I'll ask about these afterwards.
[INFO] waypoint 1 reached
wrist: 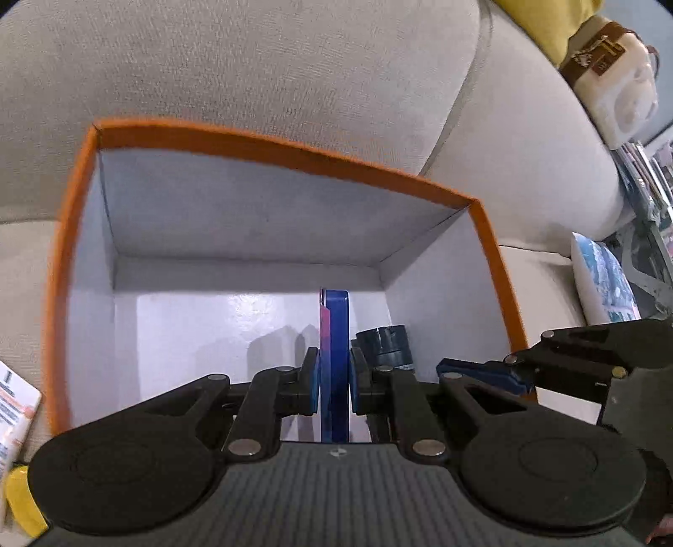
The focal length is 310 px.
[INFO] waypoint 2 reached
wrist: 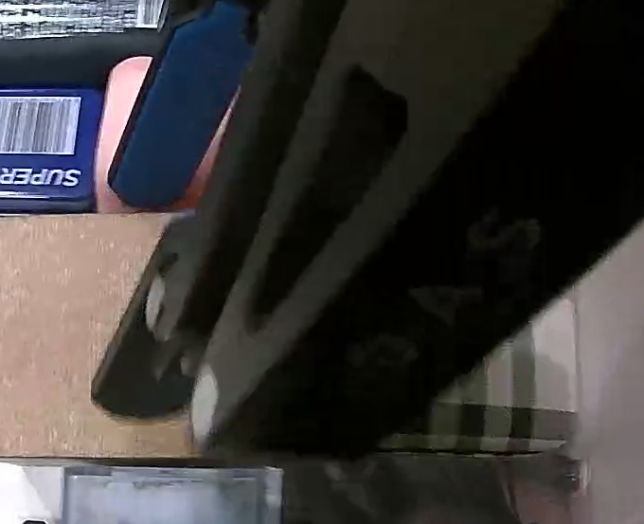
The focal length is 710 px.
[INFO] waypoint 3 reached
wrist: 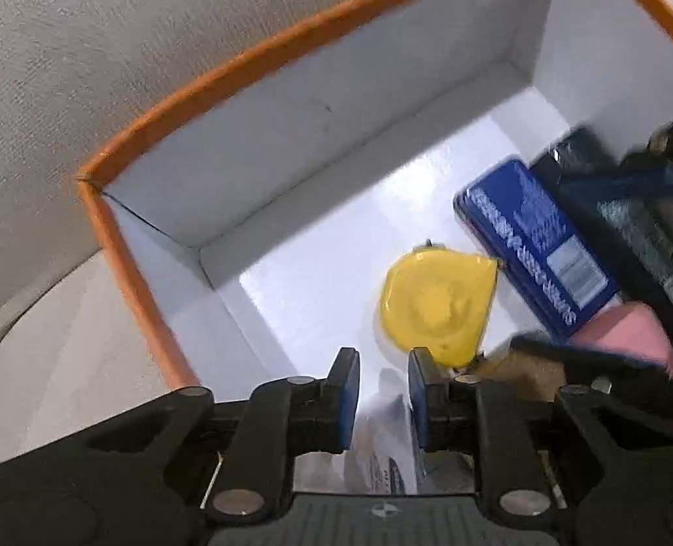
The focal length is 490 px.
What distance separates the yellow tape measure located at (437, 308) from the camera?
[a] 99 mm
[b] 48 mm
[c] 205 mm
c
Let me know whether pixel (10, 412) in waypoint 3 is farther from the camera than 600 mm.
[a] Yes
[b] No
b
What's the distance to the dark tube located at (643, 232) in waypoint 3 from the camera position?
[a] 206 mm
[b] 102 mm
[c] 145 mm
a
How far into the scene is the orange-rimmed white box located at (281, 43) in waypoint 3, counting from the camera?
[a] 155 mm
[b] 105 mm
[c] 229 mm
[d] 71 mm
a
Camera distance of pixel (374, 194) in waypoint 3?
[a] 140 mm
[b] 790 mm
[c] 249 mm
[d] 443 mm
c
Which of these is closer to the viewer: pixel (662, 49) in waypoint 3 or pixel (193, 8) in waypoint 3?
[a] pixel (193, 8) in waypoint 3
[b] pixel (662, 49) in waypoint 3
b
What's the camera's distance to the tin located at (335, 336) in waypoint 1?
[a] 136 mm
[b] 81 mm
a
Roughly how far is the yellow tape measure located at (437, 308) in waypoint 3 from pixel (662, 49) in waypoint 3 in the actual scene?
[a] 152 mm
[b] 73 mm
a
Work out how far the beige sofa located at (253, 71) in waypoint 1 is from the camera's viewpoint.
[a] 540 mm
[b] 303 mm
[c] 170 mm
c
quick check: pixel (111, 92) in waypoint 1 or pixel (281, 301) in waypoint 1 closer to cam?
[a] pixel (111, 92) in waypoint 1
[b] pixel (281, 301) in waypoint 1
a
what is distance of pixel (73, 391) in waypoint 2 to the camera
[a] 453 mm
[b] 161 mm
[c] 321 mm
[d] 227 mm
b
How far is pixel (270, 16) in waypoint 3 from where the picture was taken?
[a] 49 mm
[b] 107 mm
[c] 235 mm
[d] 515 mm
c
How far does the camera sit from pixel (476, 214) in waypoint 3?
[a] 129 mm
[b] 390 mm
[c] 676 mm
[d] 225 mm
d
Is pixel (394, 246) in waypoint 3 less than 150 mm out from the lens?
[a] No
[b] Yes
a
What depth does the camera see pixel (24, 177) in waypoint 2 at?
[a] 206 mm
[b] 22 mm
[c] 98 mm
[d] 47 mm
a
